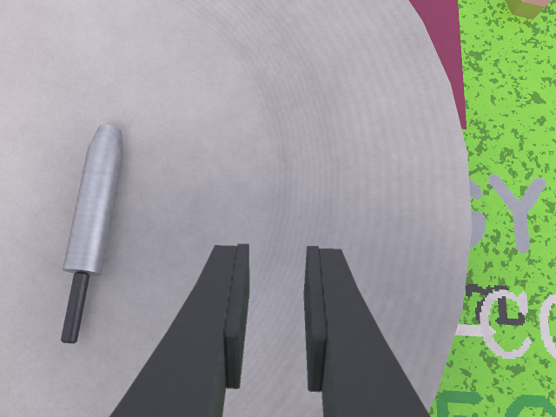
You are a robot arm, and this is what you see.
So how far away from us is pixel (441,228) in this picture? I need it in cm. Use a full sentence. The range from the camera to pixel (441,228) is 13.0cm.
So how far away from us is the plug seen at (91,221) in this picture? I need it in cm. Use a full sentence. The range from the camera to the plug seen at (91,221) is 12.6cm.
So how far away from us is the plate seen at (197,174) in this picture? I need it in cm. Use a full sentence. The range from the camera to the plate seen at (197,174) is 14.2cm.
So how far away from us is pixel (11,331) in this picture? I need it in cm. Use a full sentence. The range from the camera to pixel (11,331) is 12.7cm.
